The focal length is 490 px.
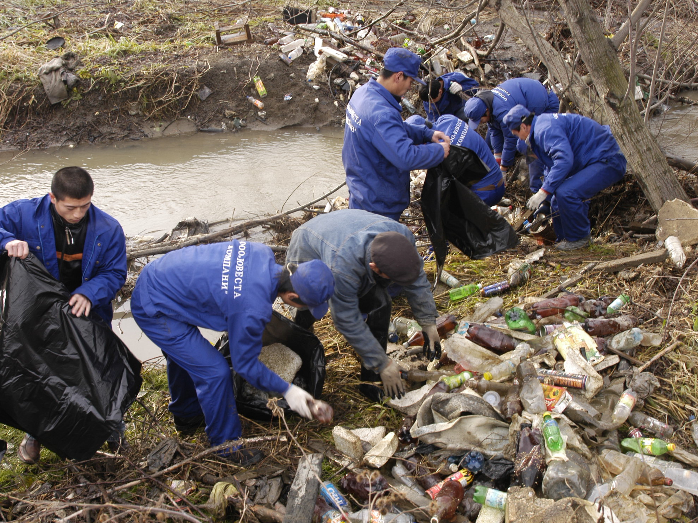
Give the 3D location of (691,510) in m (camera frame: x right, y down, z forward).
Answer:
(1.62, 1.18, 2.30)

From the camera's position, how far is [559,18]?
304 inches

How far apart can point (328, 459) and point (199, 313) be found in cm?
110

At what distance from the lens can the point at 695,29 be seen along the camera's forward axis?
5.56 metres

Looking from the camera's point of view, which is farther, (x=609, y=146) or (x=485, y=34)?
(x=485, y=34)

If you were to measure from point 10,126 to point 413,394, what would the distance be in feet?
28.8

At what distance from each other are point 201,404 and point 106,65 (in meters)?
8.05

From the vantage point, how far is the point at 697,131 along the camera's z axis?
315 inches

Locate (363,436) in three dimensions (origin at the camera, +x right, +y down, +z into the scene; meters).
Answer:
(0.08, 1.00, 2.77)

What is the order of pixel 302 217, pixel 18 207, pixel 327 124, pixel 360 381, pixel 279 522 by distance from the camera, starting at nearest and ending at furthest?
pixel 279 522 < pixel 18 207 < pixel 360 381 < pixel 302 217 < pixel 327 124

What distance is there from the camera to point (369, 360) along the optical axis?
2.88m

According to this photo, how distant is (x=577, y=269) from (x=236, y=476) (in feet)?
10.4

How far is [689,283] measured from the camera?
3.51 meters

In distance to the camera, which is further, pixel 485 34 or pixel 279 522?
pixel 485 34

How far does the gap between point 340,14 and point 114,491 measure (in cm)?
1008

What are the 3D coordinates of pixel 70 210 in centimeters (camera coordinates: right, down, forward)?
(-156, -29, 273)

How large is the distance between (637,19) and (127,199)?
20.3 ft

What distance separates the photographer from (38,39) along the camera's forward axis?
9.17 metres

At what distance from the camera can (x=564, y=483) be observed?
2.30m

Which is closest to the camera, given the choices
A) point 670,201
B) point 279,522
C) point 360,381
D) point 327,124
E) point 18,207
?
point 279,522

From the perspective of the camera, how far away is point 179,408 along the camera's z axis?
10.4 ft

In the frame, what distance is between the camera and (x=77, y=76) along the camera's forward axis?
8.44 meters
